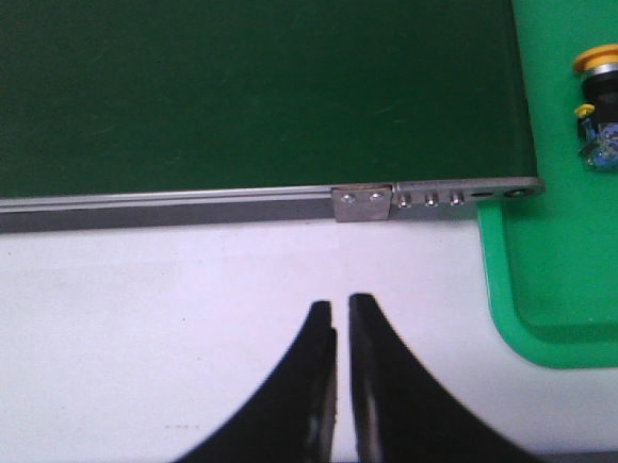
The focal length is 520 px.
To line up with the green tray seen at (553, 302), the gripper must shift right.
Aligning the TCP with the button seen at (612, 108) requires a shift to the right.
Measured along the approach axis, the fingertips are short of the button seen at (612, 108) by 22.2 centimeters.
Along the gripper's pointing direction, the green tray seen at (553, 302) lies ahead of the fingertips by 17.5 centimeters.
